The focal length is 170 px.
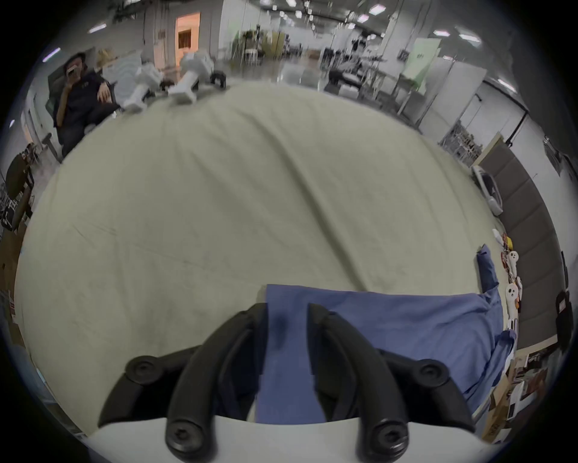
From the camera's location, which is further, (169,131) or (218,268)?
(169,131)

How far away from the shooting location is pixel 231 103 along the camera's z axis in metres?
0.350

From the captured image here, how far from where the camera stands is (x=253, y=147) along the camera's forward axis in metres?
0.249

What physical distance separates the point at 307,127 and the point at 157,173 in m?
0.300

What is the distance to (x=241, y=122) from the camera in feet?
0.963

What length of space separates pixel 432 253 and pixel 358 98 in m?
3.499

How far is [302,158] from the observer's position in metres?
0.255

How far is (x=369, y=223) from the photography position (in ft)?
0.696

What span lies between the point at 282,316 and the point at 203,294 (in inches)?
2.89

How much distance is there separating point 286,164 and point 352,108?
1.575 ft

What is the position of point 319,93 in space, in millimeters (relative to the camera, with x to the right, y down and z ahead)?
(120, -546, 521)

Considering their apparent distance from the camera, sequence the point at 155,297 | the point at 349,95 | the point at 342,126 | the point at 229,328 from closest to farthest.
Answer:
the point at 229,328 → the point at 155,297 → the point at 342,126 → the point at 349,95

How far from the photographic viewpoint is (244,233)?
0.173 meters

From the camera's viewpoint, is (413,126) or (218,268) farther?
(413,126)

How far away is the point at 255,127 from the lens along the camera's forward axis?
287 mm

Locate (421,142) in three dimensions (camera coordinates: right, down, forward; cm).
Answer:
(54.3, -36.7, 49.8)

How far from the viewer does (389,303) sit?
15.7 cm

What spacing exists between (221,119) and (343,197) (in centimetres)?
29.9

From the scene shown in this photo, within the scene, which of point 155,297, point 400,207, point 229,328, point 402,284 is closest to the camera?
point 229,328

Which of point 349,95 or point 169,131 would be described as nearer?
point 169,131

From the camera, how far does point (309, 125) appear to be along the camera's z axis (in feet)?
1.076

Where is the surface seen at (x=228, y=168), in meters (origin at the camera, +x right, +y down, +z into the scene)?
(-0.083, -0.088, 0.216)

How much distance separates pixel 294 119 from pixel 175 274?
37.3 centimetres
